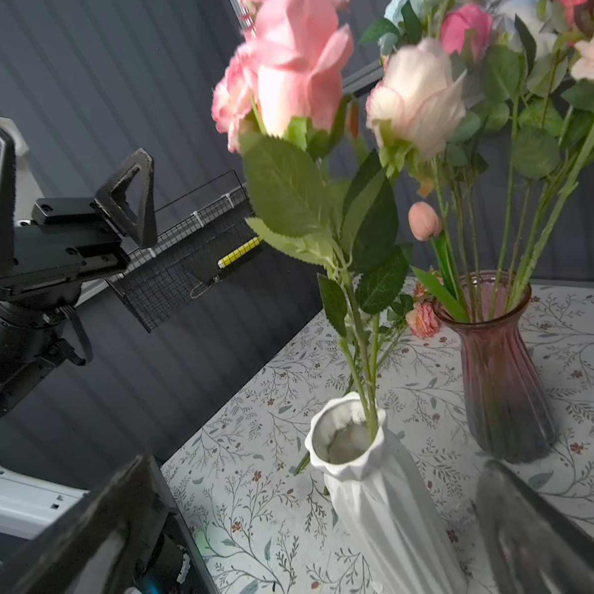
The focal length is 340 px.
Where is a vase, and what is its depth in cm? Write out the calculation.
Pixel: (381, 501)
Edges: (342, 523), (423, 483)
Apparent size = sqrt((423 - 342)^2 + (523 - 483)^2) = 90 px
Real size: about 7.3 cm
Distance from the camera = focal length * real size / apparent size = 340 * 7.3 / 90 = 27.6 cm
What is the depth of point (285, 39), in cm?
12.5
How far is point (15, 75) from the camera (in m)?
0.587
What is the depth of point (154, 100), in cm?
71.9
